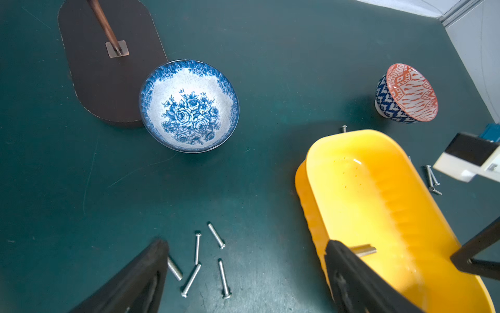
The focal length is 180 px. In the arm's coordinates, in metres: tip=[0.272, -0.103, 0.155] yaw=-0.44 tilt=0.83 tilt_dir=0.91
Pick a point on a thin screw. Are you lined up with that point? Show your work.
Thin screw: at (228, 294)
Spot straight below the gripper: (221, 231)
Offset right in the image ≈ 0.011 m
Offset up in the image ≈ -0.063 m
Image right, in the arm's axes = (cos(yaw), sin(yaw)) = (cos(-0.44), sin(-0.44)) = (0.905, -0.426)
Image up, in the arm's axes = (-sin(yaw), cos(yaw)) = (0.426, 0.905)
Move = offset right * image right + offset up * image up = 0.011 * (0.905, -0.426) + (-0.063) * (0.426, 0.905) = (-0.017, -0.062) m
Goal = tip + move = (0.272, -0.103) + (-0.017, -0.062) = (0.255, -0.165) m
Length of the move = sqrt((-0.017)^2 + (-0.062)^2) = 0.064 m
Lined up (within 0.02 m)? 0.064 >= 0.02, so no
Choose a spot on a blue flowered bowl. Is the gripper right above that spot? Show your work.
Blue flowered bowl: at (188, 99)
Spot straight below the gripper: (221, 231)
Offset right in the image ≈ -0.057 m
Offset up in the image ≈ 0.166 m
Image right, in the arm's axes = (cos(yaw), sin(yaw)) = (cos(-0.44), sin(-0.44)) = (0.905, -0.426)
Image up, in the arm's axes = (-sin(yaw), cos(yaw)) = (0.426, 0.905)
Move = offset right * image right + offset up * image up = -0.057 * (0.905, -0.426) + 0.166 * (0.426, 0.905) = (0.019, 0.175) m
Goal = tip + move = (0.272, -0.103) + (0.019, 0.175) = (0.291, 0.072) m
Length of the move = sqrt(0.019^2 + 0.175^2) = 0.176 m
Lined up (within 0.02 m)? 0.176 >= 0.02, so no
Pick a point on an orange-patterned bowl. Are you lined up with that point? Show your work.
Orange-patterned bowl: at (405, 95)
Spot straight below the gripper: (221, 231)
Offset right in the image ≈ 0.363 m
Offset up in the image ≈ 0.238 m
Image right, in the arm's axes = (cos(yaw), sin(yaw)) = (cos(-0.44), sin(-0.44)) = (0.905, -0.426)
Image up, in the arm's axes = (-sin(yaw), cos(yaw)) = (0.426, 0.905)
Move = offset right * image right + offset up * image up = 0.363 * (0.905, -0.426) + 0.238 * (0.426, 0.905) = (0.430, 0.061) m
Goal = tip + move = (0.272, -0.103) + (0.430, 0.061) = (0.702, -0.042) m
Length of the move = sqrt(0.430^2 + 0.061^2) = 0.434 m
Lined up (within 0.02 m)? 0.434 >= 0.02, so no
